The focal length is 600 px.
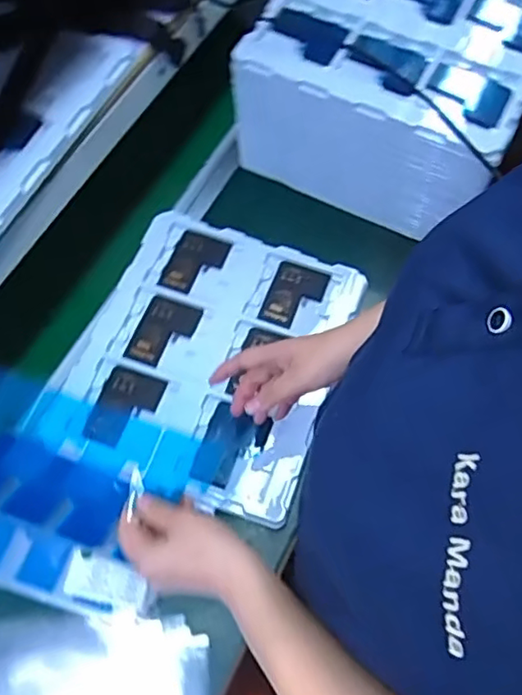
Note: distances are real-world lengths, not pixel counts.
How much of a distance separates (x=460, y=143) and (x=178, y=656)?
58.5 centimetres

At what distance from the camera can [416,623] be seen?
234 millimetres

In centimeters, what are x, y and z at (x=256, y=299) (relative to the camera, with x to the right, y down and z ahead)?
(-0.5, -5.7, 72.4)

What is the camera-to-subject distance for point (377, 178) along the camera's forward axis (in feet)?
2.378

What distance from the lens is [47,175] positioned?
0.551 metres

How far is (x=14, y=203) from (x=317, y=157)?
14.85 inches

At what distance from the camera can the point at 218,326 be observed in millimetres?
711

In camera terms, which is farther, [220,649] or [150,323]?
[150,323]

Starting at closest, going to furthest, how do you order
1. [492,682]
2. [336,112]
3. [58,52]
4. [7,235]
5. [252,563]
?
[492,682] < [252,563] < [7,235] < [58,52] < [336,112]

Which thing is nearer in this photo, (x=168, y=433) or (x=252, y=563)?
(x=252, y=563)

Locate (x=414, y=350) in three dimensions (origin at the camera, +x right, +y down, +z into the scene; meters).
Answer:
(0.078, 0.002, 0.303)

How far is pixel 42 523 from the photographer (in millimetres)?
601

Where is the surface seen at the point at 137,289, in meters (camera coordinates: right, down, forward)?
(-0.148, -0.070, 0.731)

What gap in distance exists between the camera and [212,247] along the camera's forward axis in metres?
0.753

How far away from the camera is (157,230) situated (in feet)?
2.480

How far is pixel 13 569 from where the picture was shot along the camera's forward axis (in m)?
0.601

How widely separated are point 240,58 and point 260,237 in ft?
0.674

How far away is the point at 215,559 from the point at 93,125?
40.7 cm

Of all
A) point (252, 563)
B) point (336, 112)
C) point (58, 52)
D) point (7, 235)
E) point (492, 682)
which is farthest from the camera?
point (336, 112)

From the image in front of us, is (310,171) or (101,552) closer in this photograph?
(101,552)

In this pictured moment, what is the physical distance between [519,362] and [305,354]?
1.044 feet

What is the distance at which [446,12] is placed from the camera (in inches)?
27.61

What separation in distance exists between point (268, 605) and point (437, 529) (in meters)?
0.229
